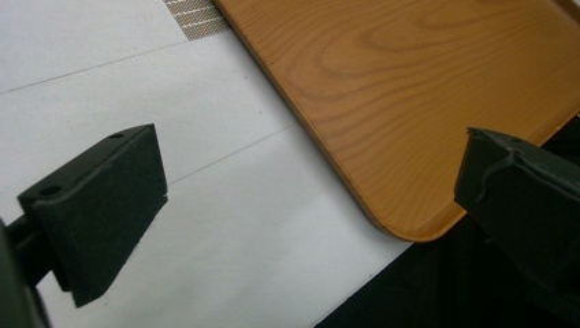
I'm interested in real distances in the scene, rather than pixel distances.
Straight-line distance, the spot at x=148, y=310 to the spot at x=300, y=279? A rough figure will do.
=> approx. 76 millimetres
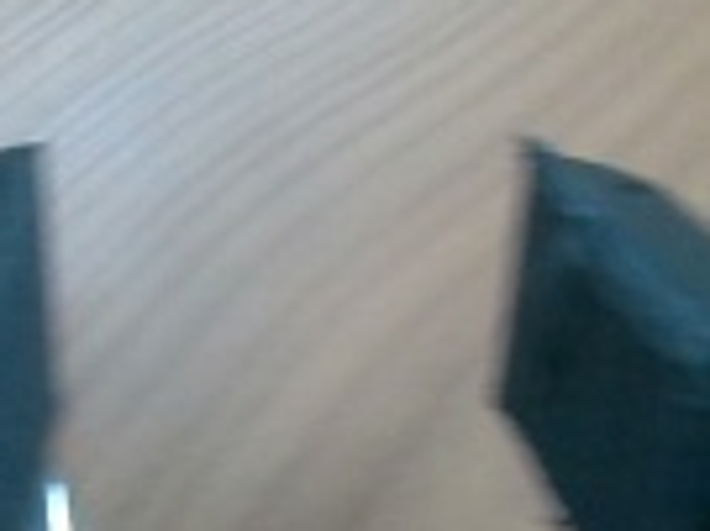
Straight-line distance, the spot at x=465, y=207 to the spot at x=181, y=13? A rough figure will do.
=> approx. 45 millimetres
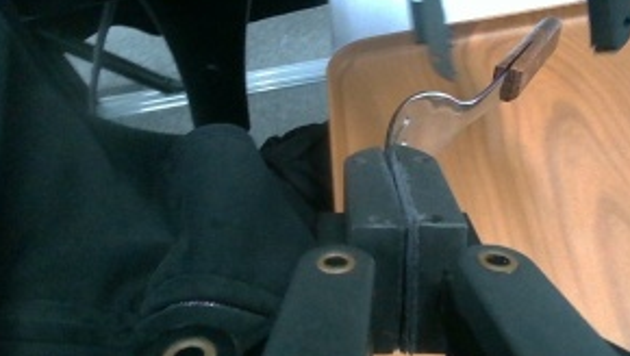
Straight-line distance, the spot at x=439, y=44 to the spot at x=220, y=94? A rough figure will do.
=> approx. 375 millimetres
